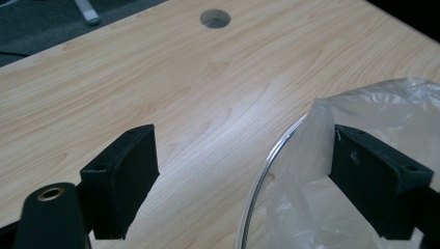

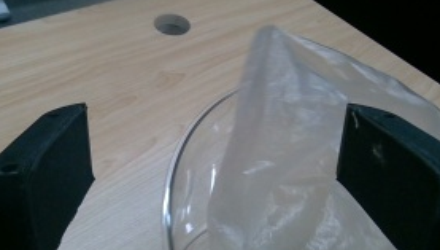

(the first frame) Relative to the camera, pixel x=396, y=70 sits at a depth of 12.8 in.
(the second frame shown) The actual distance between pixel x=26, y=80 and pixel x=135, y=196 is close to 7.2 in.
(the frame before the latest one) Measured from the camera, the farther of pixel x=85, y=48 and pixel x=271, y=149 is pixel x=85, y=48.
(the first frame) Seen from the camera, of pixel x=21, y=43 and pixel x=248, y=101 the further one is pixel x=21, y=43.
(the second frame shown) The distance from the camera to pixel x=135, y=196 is 11.6 in.
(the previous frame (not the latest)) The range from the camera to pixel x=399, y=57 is 13.3 in.
